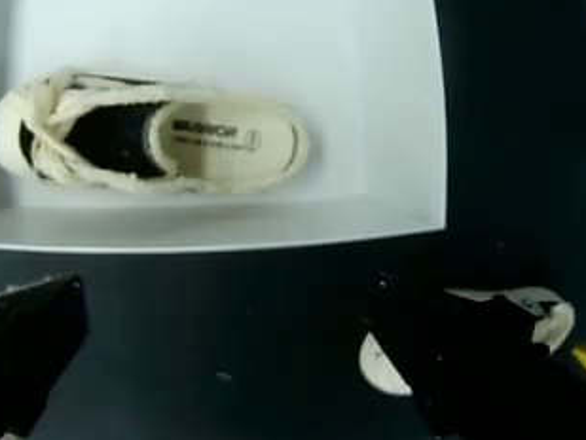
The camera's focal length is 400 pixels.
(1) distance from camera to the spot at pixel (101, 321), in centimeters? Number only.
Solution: 34.6
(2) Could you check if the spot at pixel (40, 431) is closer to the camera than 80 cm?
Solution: yes
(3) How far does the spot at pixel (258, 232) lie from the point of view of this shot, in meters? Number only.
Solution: 0.245
